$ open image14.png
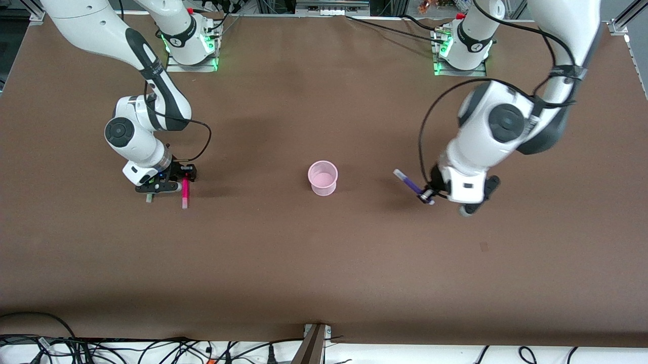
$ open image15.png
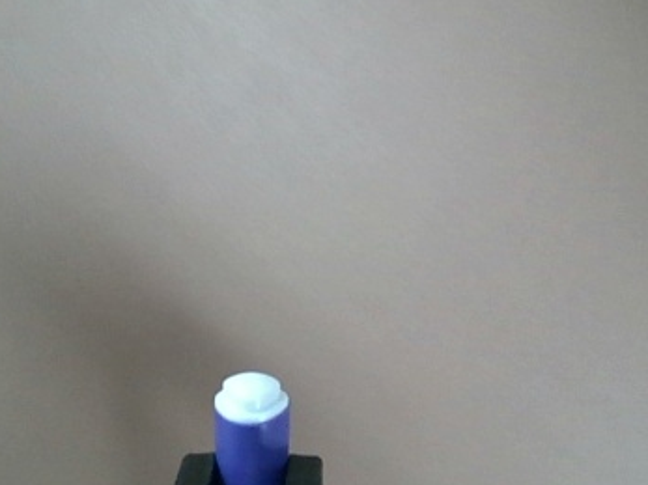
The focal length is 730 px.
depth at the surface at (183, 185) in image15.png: 34.5 cm
